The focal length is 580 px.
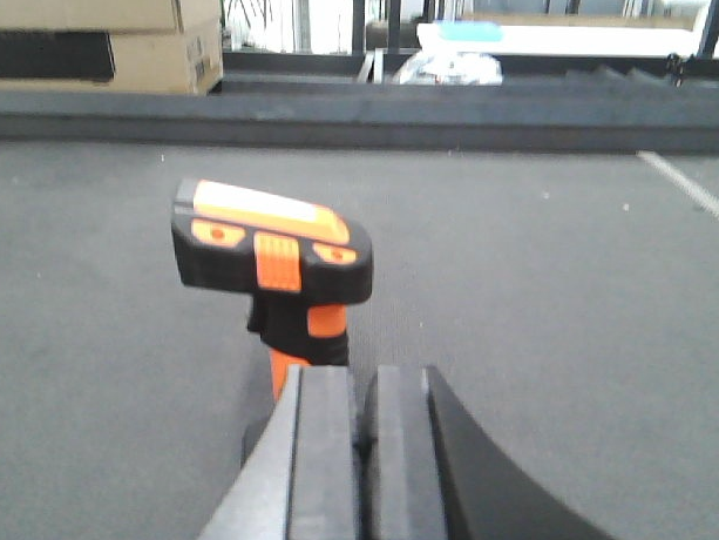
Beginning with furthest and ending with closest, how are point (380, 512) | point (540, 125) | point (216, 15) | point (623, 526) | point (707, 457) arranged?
point (216, 15) > point (540, 125) > point (707, 457) > point (623, 526) > point (380, 512)

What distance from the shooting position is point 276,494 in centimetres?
8.3

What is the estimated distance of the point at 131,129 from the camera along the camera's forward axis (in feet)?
3.019

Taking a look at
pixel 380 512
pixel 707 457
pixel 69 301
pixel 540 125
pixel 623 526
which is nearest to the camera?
pixel 380 512

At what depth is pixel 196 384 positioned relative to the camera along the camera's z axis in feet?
1.450

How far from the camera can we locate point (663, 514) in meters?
0.343

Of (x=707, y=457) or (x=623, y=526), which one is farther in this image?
(x=707, y=457)

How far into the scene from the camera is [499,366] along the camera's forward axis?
18.05 inches

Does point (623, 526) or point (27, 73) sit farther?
point (27, 73)

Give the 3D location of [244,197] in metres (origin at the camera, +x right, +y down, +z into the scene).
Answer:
(-0.058, -0.037, 0.295)

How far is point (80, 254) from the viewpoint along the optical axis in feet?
2.029

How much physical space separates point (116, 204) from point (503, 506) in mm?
731

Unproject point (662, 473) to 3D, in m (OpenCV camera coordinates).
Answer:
(0.188, 0.127, 0.369)

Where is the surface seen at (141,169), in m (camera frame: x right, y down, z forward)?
(-0.310, -0.143, 0.829)

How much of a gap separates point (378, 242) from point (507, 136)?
0.372m

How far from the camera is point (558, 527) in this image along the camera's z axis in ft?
0.239

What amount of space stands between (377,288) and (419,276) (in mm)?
48

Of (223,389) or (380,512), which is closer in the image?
(380,512)

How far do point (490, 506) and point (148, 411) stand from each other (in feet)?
1.263

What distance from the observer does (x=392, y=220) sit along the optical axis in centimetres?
69.1

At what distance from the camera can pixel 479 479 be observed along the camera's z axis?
0.270 feet

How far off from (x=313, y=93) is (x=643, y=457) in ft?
2.825

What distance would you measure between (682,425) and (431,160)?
0.546 meters
